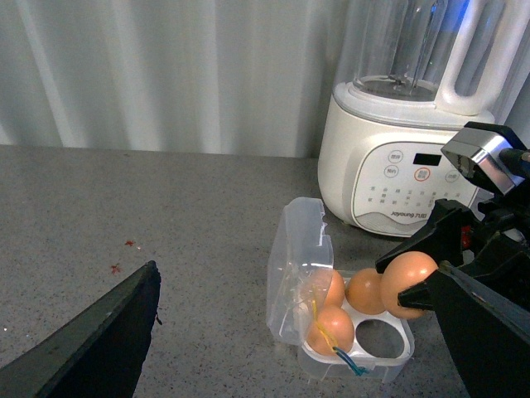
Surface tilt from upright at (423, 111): 77 deg
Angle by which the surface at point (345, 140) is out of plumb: 1 deg
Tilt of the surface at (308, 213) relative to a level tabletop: 19 deg
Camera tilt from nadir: 59 deg
